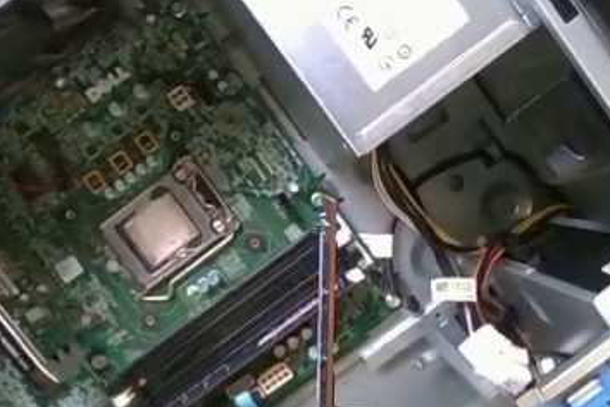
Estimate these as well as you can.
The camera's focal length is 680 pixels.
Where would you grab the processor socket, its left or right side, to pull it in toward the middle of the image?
right
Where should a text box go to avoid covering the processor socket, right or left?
right
